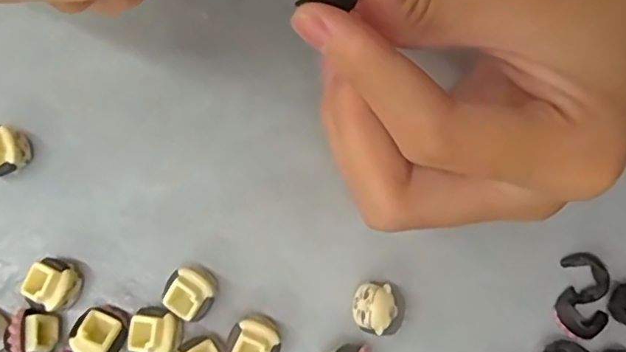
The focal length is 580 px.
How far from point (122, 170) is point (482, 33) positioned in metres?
0.124

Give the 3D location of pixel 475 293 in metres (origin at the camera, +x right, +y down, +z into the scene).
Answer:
(0.054, 0.039, 0.200)

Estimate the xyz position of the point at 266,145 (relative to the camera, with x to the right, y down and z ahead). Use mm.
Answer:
(-16, -11, 200)

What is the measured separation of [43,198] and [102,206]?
2.1 centimetres

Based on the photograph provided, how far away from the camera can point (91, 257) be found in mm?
192

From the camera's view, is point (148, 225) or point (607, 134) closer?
point (607, 134)

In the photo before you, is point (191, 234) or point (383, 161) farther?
point (191, 234)

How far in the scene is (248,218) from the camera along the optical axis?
197 mm

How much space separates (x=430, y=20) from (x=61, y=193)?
5.28 inches

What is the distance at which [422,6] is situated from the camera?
150 mm

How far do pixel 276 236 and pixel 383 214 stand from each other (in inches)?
2.23

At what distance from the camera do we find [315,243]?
0.647 feet

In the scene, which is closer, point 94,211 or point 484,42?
point 484,42

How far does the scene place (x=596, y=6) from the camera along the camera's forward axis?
0.507 ft

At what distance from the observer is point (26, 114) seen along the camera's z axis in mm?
197

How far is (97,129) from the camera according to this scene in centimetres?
19.8

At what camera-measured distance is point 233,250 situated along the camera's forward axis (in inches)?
7.70

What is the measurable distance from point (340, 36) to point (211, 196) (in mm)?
86

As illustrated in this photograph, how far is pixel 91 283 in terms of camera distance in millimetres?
190

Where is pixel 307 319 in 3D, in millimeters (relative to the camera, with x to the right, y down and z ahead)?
(-2, 47, 193)

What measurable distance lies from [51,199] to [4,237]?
2.0 centimetres
